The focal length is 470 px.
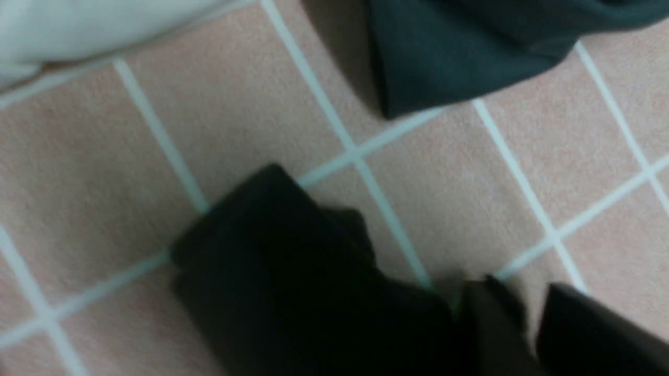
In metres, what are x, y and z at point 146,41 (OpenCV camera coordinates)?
(-0.047, -0.037, 0.114)

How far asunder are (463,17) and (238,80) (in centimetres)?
5.6

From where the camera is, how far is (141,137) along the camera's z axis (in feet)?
0.366

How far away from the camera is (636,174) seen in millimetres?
141

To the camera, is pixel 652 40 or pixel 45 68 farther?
pixel 652 40

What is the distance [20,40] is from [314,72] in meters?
0.064

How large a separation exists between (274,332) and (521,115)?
0.292 feet

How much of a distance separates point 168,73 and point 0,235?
51 mm

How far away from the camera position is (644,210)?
0.140m

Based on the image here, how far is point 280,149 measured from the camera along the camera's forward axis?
0.118 meters

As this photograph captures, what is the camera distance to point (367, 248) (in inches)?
4.72

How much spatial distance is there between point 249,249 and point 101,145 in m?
0.042

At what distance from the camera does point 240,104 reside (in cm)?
11.7

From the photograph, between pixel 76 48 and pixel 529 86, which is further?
pixel 529 86

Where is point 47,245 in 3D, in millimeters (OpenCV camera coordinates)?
(-65, 11, 105)

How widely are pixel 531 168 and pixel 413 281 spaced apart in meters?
0.047

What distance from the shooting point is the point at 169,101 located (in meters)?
0.114

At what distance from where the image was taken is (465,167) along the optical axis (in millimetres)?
129

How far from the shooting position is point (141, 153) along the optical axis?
11.1 centimetres

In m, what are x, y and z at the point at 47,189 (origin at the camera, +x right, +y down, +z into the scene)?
(-0.066, -0.002, 0.106)

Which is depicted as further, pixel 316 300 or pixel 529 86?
pixel 529 86
